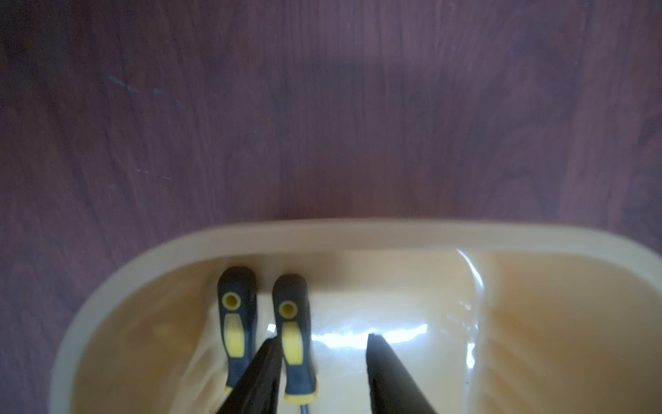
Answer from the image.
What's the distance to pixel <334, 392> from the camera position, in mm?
131 mm, roughly.
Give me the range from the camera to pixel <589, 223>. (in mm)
119 mm, roughly.
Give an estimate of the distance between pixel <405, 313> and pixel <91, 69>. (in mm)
Roughly 186 mm.
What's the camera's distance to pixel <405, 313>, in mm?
Roughly 123 mm from the viewpoint.
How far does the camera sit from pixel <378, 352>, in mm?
Around 81 mm.
